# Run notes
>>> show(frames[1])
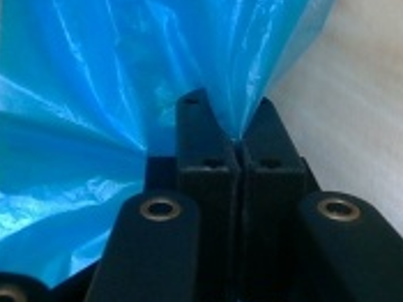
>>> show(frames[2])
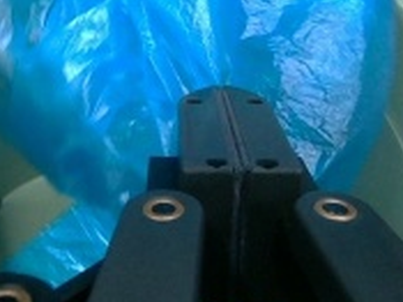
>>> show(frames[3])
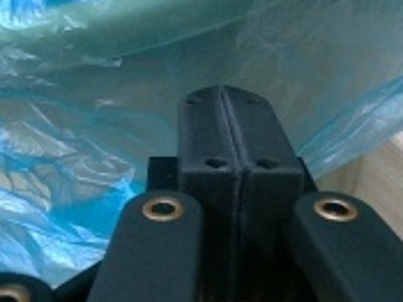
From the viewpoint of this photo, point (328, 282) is 2.5 inches away.
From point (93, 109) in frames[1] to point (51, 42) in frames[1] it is 0.9 inches.
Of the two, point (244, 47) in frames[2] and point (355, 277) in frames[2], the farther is point (244, 47) in frames[2].
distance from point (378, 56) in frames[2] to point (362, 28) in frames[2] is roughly 0.3 inches
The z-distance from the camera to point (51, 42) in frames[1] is 5.2 inches.
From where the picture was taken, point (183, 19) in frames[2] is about 4.9 inches away.
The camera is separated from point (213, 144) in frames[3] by 3.4 inches.
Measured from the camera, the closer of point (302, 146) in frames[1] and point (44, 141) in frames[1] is point (44, 141) in frames[1].
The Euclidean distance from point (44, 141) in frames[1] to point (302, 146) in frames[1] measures 3.1 inches.
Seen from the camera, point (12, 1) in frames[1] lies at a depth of 5.5 inches.
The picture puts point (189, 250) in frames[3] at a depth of 2.5 inches.
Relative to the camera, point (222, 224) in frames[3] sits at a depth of 3.2 inches.
